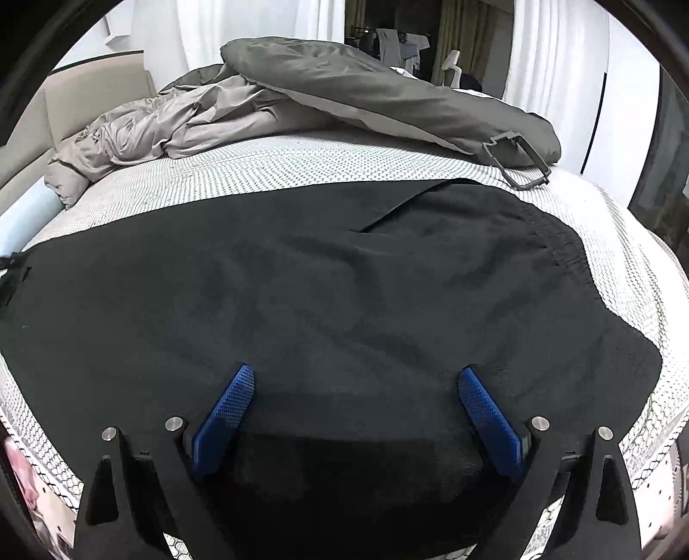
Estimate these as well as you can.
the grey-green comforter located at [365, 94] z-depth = 41.1 cm
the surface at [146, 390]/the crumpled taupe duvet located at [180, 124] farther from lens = the crumpled taupe duvet located at [180, 124]
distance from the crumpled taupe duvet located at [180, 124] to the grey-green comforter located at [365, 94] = 47.9 cm
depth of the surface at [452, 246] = 19.2 cm
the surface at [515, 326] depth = 15.5 cm
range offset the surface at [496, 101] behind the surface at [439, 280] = 26.4 cm
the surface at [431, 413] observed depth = 12.0 cm
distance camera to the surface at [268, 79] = 43.0 cm
